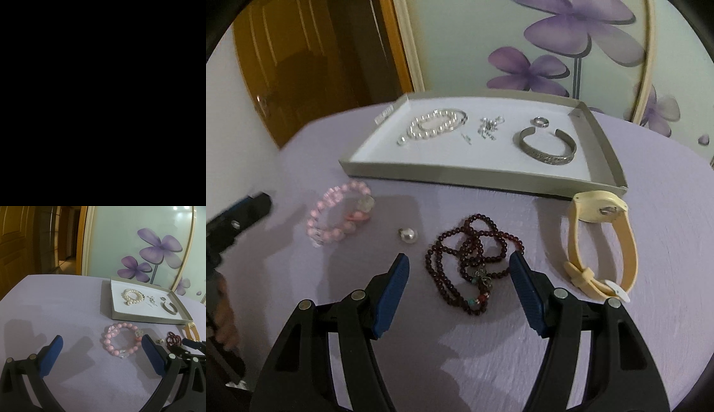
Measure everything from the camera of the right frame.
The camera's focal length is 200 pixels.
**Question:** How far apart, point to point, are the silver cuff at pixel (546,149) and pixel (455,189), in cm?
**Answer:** 11.3 centimetres

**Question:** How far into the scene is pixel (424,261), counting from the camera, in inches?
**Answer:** I'd say 5.4 inches.

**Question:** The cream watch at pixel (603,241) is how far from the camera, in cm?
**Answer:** Estimated at 12.4 centimetres.

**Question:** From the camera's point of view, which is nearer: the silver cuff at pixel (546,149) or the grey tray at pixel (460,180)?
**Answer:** The grey tray is closest.

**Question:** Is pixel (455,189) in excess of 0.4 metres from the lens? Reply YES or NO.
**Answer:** NO

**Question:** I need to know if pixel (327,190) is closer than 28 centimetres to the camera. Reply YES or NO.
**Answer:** YES

